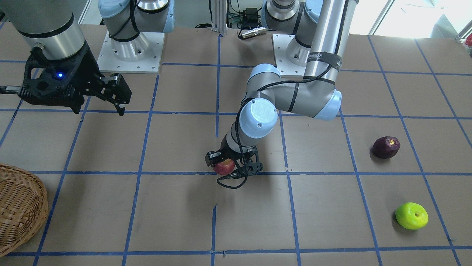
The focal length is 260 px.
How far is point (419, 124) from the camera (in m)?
0.987
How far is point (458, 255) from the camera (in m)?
0.762
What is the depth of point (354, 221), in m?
0.797
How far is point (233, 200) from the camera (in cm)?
81.1
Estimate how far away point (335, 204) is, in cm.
82.1
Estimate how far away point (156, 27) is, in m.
0.937
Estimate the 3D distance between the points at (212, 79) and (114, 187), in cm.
54.0
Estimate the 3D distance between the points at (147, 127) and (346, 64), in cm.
88.3
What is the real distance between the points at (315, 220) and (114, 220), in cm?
61.2
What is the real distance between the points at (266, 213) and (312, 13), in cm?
70.7
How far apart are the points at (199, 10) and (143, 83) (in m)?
1.569
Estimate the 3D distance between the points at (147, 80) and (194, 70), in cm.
19.6
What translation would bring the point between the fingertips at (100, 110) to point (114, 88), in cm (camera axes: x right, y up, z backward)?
6.6, 3.4, 7.8
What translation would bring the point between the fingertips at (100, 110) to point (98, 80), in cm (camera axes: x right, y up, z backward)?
4.3, 4.5, 8.8
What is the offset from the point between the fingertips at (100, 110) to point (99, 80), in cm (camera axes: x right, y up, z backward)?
4.4, 4.6, 8.8
